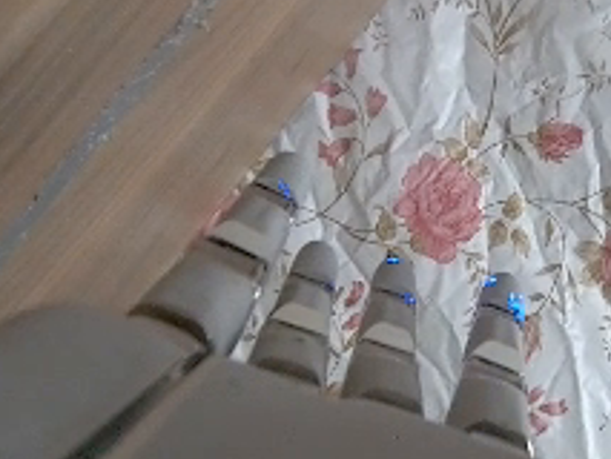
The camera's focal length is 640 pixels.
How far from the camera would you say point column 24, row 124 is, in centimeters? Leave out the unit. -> 26.1
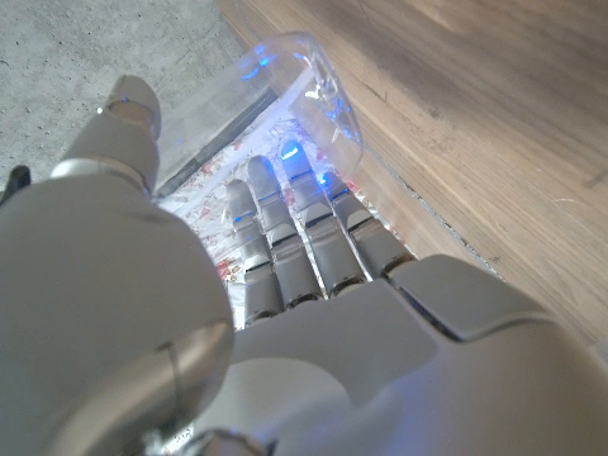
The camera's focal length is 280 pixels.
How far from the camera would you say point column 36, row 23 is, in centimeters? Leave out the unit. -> 54.1
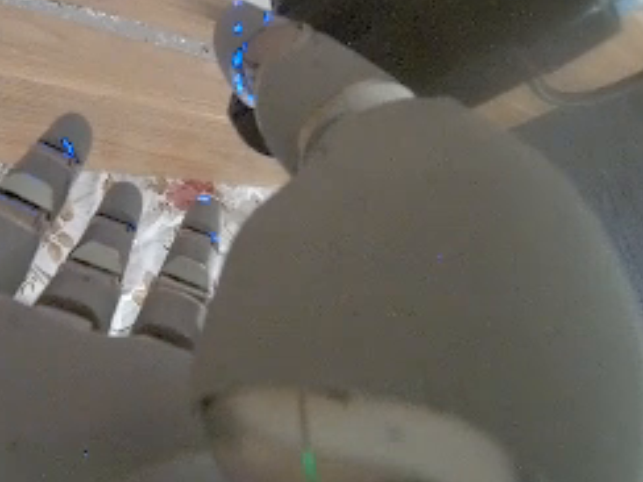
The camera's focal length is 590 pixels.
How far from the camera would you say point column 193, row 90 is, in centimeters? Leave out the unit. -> 55.6
